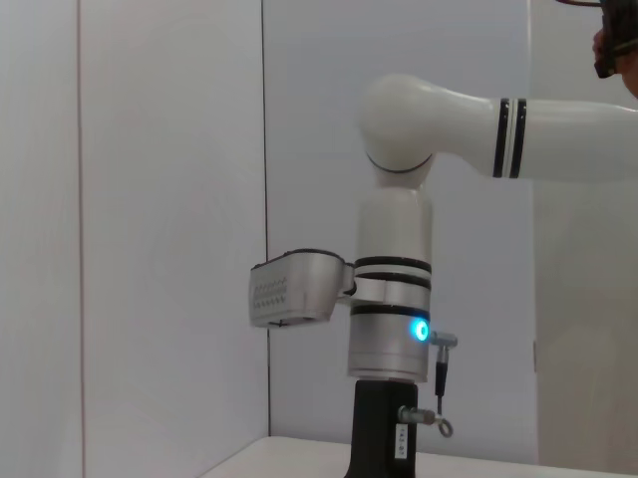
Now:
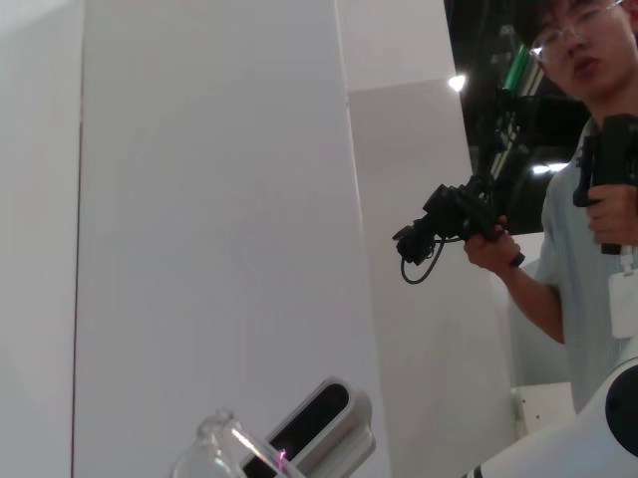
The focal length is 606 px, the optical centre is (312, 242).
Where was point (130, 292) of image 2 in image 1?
[307, 103]
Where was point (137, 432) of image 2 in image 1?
[316, 220]
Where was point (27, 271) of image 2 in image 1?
[227, 83]
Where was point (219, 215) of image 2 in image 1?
[387, 29]
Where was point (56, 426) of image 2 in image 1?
[255, 211]
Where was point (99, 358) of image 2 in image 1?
[284, 160]
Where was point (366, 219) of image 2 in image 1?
[540, 29]
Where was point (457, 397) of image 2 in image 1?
[619, 217]
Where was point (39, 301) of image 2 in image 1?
[237, 109]
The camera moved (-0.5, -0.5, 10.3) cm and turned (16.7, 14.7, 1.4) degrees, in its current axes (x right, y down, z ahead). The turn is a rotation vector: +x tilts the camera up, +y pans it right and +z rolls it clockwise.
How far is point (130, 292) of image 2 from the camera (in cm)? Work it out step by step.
Match in image 1: (307, 103)
Lens distortion: small
With the camera's turn undone = (307, 103) rotated by (-16.7, -14.7, -1.4) degrees = (147, 283)
Parallax in x = 147 − 130 = 17 px
Pixels from centre = 147 − 312 = -165 px
Depth = (focal length × move right − pixels from centre × move ahead) / parallax = (606 × (-0.5) − (-165) × 10.3) / 17 = (-303 − (-1699.5)) / 17 = 1396.5 / 17 = 82.1 cm
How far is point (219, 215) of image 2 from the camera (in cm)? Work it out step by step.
Match in image 1: (387, 29)
Lens distortion: small
With the camera's turn undone = (387, 29) rotated by (-16.7, -14.7, -1.4) degrees = (227, 215)
Parallax in x = 227 − 219 = 8 px, too small to triangulate
Estimated depth ≈ 85.2 cm
